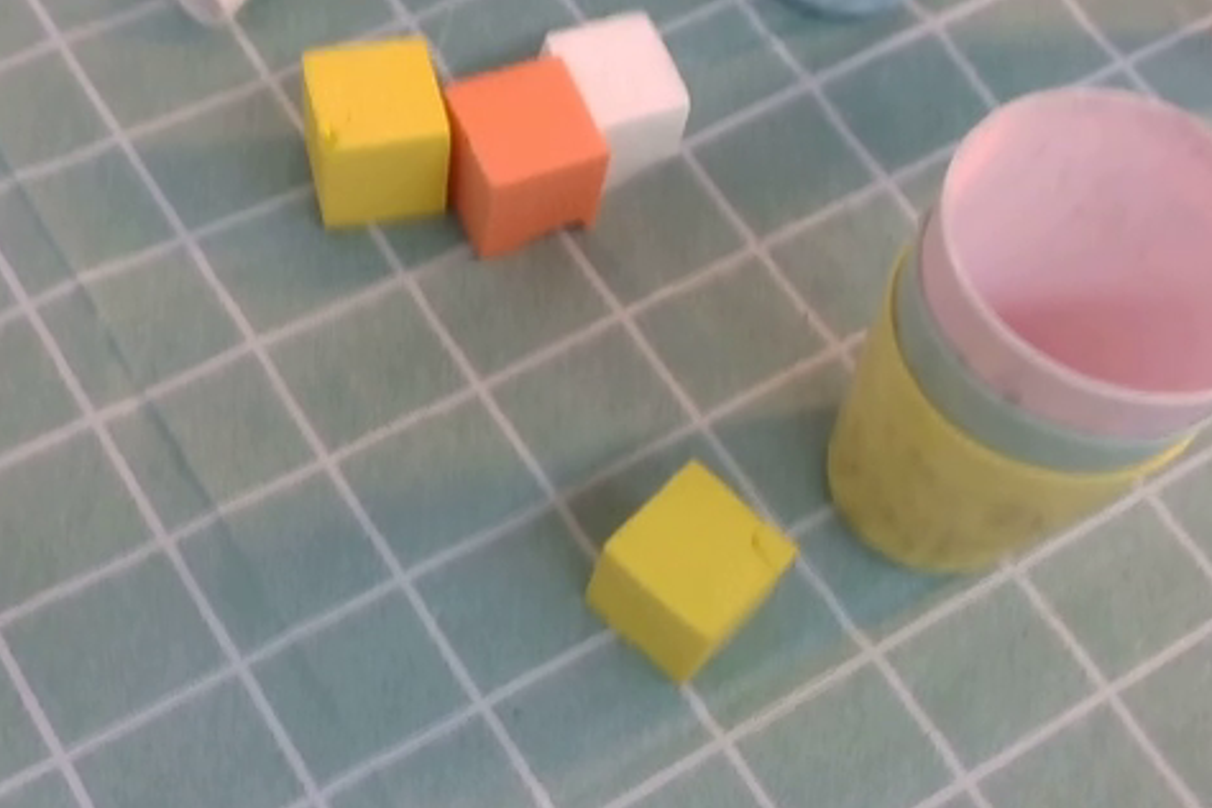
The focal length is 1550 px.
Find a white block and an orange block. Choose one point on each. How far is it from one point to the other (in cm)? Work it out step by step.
White block: at (620, 62), depth ~ 43.7 cm
Orange block: at (528, 141), depth ~ 41.4 cm
Difference across the image ~ 3.8 cm
Depth difference = 43.7 - 41.4 = 2.3 cm
Total distance = sqrt(difference across the image**2 + depth difference**2) = sqrt(3.8**2 + 2.3**2) = 4.4 cm
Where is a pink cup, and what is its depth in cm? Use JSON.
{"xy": [1113, 267], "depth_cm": 36.6}
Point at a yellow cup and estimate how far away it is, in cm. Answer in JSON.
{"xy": [944, 505], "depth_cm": 36.7}
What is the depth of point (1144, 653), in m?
0.413
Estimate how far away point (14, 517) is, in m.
0.396
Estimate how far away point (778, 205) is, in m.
0.458
